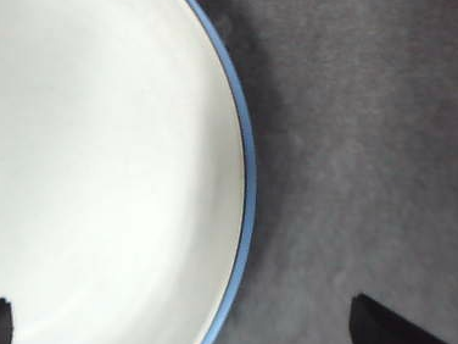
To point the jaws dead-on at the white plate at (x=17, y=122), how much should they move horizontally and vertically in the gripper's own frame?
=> 2.6 inches left / 0.6 inches up
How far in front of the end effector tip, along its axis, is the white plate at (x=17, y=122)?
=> around 4.3 inches
